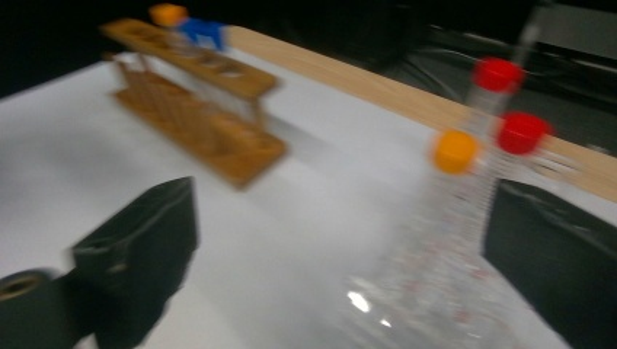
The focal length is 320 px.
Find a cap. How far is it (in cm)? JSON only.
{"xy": [523, 130], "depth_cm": 14.2}
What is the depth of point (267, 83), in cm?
25.6
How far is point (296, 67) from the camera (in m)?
0.492
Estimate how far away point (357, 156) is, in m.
0.318
